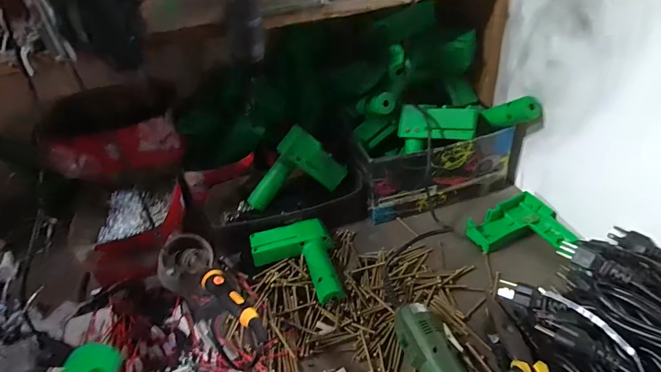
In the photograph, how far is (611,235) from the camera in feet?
1.411

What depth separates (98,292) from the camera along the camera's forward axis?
0.502 meters

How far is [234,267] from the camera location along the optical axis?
1.804 feet

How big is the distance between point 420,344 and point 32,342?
0.417 meters

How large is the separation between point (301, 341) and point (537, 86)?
0.469m

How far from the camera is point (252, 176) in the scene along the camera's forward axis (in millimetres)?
645

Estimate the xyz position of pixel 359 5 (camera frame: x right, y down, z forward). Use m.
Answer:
(0.039, -0.241, 0.494)

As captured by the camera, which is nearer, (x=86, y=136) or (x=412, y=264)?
(x=412, y=264)

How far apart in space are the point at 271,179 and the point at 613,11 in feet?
1.569

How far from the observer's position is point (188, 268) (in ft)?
1.554

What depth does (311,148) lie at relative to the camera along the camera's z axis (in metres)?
0.581

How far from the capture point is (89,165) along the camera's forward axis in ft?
2.128

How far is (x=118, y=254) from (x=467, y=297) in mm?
461

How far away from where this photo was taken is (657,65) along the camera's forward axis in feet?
1.172

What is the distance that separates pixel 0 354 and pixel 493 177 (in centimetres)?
67.9

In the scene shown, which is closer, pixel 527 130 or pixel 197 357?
pixel 197 357

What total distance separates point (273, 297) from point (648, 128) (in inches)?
18.45

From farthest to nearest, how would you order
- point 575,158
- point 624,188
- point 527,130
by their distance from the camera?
1. point 527,130
2. point 575,158
3. point 624,188

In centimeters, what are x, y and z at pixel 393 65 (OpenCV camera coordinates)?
(9.3, -17.9, 54.5)

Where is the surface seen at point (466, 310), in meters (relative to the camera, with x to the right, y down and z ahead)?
(0.166, 0.153, 0.451)

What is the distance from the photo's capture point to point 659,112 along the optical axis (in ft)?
1.214

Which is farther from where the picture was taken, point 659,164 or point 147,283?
point 147,283

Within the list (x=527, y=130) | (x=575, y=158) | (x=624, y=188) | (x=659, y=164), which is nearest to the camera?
(x=659, y=164)
